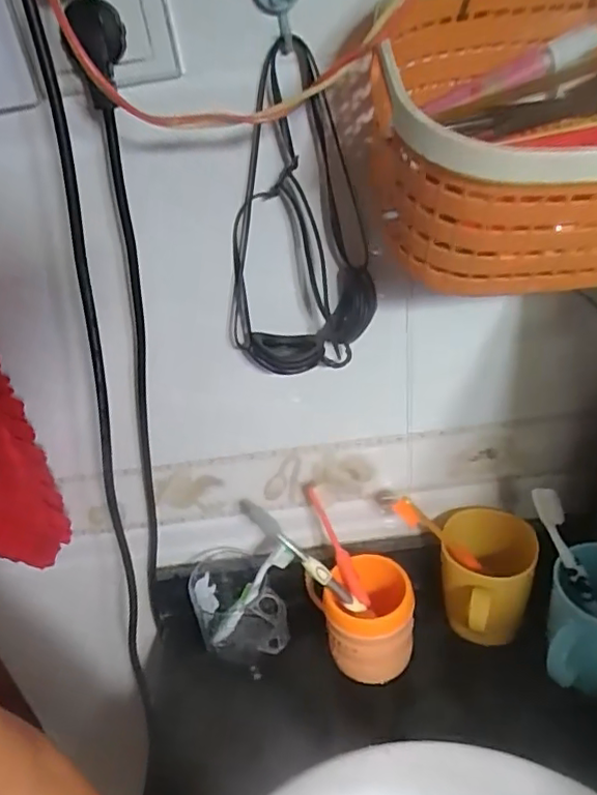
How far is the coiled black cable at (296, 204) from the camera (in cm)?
41.7
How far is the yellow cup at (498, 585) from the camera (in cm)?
55.3
